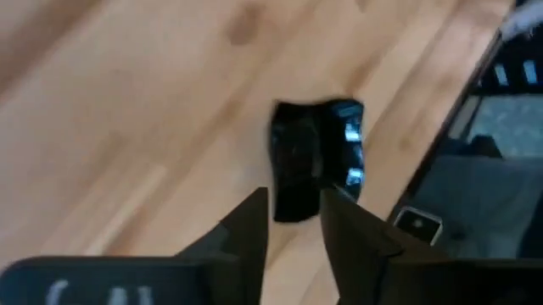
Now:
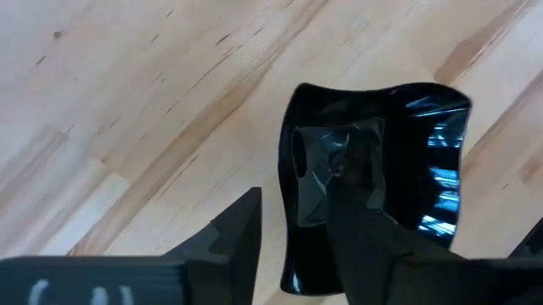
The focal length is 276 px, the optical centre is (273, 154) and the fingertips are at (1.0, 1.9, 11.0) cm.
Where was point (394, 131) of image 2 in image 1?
[326, 127]
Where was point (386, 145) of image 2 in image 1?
[321, 136]
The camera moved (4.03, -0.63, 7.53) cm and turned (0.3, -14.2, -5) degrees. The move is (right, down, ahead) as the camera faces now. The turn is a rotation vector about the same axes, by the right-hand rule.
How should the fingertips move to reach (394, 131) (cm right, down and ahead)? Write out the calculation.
Same point in image 1: (326, 127)
Lens distortion: small, but there's too little parallax to triangulate reliably
Depth by eye ≈ 12.3 cm
Right of the camera = (x - centre x) * depth / focal length = (394 - 273) * 12.3 / 276 = 5.4 cm
Down from the camera = (y - centre y) * depth / focal length = (131 - 154) * 12.3 / 276 = -1.0 cm
Offset = (right, down, depth) - fingertips = (5.4, -1.0, 12.3) - (1.0, 1.9, 11.0) = (4.4, -2.9, 1.3) cm
Would the fingertips close on that exact spot? no
